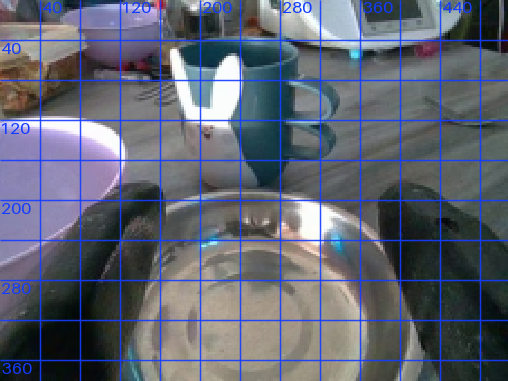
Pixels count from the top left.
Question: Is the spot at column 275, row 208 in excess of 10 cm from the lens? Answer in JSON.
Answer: {"value": true}

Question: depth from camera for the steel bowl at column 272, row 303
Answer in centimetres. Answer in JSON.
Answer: {"value_cm": 18.6}

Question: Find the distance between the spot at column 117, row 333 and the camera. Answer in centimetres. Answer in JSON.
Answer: {"value_cm": 6.9}

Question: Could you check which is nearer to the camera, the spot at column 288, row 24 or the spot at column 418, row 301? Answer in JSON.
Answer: {"value": "spot at column 418, row 301"}

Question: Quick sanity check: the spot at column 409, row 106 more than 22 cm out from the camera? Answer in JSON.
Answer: {"value": true}

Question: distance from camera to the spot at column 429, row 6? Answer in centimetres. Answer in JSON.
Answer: {"value_cm": 52.2}

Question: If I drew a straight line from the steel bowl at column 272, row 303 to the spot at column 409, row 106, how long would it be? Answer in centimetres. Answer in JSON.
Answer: {"value_cm": 28.6}

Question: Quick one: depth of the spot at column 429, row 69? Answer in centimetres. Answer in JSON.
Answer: {"value_cm": 47.4}

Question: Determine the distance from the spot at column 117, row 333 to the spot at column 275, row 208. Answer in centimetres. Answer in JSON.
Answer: {"value_cm": 14.8}

